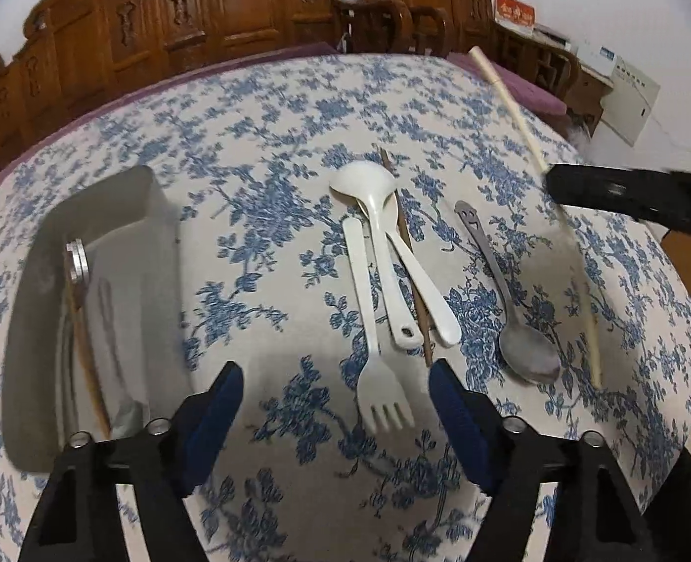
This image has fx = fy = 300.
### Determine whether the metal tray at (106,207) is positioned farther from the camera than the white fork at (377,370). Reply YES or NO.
YES

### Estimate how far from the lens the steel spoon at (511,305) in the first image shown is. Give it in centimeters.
18.5

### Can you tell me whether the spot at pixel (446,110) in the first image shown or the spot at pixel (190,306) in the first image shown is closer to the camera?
spot at pixel (190,306) in the first image shown

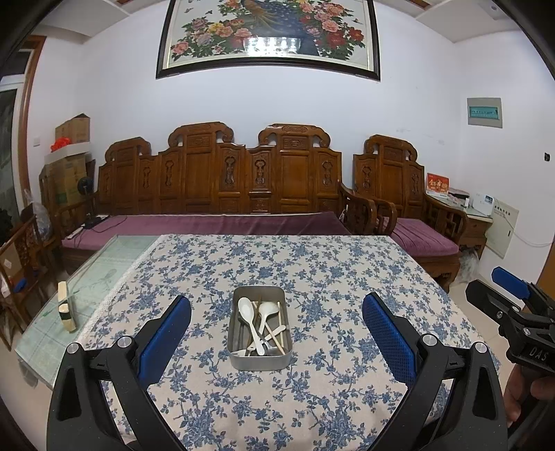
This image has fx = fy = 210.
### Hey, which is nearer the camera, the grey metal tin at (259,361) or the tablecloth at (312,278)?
grey metal tin

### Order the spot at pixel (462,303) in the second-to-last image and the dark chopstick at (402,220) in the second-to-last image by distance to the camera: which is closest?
spot at pixel (462,303) in the second-to-last image

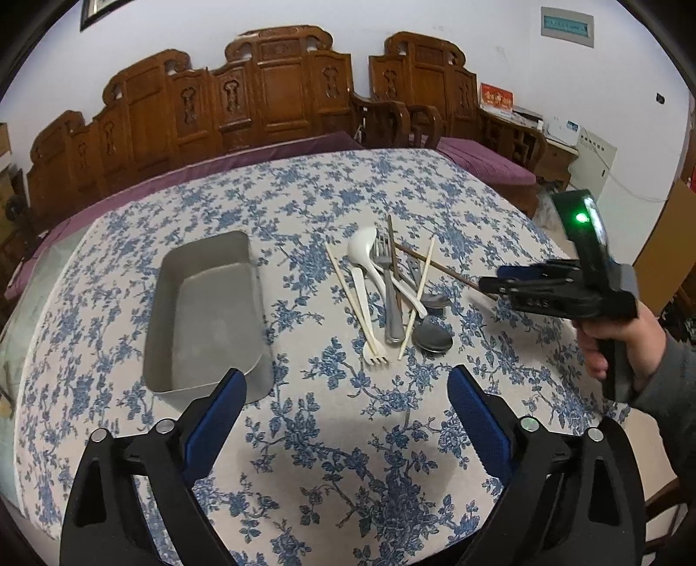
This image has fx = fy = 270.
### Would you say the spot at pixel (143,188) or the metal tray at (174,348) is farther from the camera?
spot at pixel (143,188)

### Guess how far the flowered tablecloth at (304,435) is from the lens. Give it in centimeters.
20.9

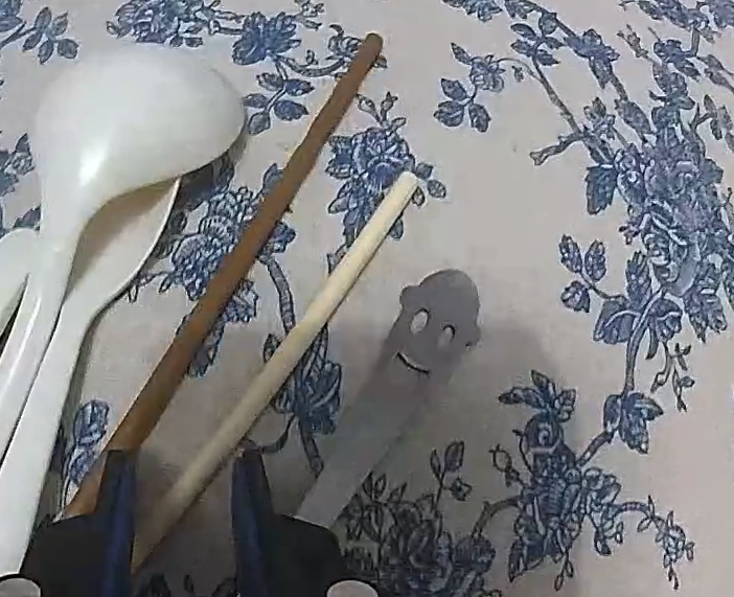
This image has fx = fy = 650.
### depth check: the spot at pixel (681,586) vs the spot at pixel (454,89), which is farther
spot at pixel (454,89)

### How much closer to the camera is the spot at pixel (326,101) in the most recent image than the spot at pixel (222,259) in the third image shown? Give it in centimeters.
16.8

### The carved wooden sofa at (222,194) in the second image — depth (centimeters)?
148.3

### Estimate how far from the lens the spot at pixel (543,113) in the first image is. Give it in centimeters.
78.3

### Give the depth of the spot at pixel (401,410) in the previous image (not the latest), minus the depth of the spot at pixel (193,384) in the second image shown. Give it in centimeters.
-8.2

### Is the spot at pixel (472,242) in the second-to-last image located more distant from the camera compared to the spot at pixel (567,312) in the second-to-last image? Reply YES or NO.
YES

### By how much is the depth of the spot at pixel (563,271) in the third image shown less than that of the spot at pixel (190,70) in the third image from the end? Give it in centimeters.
96.8

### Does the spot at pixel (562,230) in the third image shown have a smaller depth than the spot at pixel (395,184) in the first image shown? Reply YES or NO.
NO

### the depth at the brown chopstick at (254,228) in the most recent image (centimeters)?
15.1

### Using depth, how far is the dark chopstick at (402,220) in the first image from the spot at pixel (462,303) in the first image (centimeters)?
7.8

